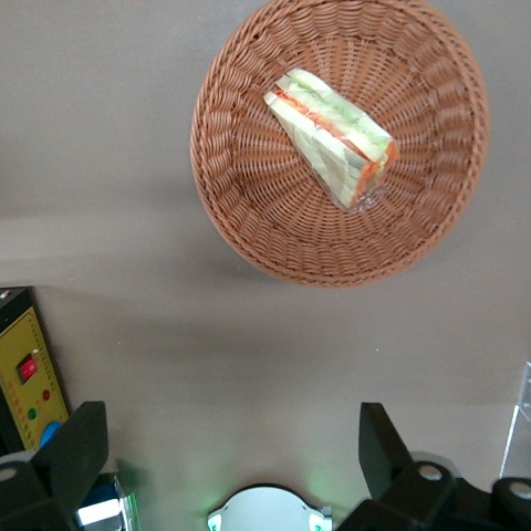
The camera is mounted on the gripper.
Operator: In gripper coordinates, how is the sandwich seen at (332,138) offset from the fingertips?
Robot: right by 6.9 centimeters / up by 13.0 centimeters / forward by 23.1 centimeters
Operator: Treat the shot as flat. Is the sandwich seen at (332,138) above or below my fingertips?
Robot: above
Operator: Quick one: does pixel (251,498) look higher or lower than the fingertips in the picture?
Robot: lower
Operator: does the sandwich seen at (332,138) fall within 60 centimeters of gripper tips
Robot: yes
